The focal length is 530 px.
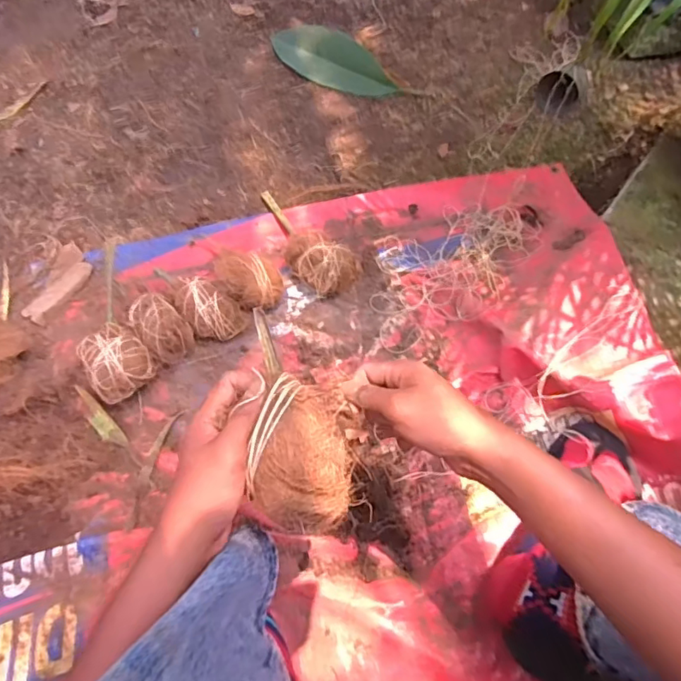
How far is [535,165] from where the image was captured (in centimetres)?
90.5

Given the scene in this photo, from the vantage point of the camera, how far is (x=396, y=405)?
41.6 cm

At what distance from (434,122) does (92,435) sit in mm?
779

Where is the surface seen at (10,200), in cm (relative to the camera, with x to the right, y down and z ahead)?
(-57.6, -24.6, 90.9)

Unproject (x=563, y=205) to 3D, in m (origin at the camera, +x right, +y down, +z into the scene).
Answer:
(0.353, -0.216, 0.830)

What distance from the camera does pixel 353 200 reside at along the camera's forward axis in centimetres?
88.4

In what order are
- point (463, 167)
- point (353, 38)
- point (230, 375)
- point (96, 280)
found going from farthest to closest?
point (353, 38) → point (463, 167) → point (96, 280) → point (230, 375)

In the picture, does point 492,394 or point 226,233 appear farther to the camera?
point 226,233

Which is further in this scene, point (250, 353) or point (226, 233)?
point (226, 233)

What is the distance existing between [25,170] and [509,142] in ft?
2.870

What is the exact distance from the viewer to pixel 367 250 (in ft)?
2.817

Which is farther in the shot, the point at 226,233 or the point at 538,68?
the point at 538,68

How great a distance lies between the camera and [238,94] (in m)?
1.009

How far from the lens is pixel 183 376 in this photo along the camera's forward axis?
75.5 centimetres

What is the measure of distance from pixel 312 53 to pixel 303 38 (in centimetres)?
5.0

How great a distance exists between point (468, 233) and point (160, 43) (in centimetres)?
76.8

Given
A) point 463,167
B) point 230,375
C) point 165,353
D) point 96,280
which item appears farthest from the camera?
point 463,167

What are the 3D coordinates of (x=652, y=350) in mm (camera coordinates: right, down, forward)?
(394, 10, 679)

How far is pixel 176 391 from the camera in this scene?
2.444 feet

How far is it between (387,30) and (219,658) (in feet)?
3.707

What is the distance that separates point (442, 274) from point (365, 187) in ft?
0.733

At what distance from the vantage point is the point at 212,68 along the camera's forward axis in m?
1.037

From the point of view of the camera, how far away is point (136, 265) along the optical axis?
0.832 m
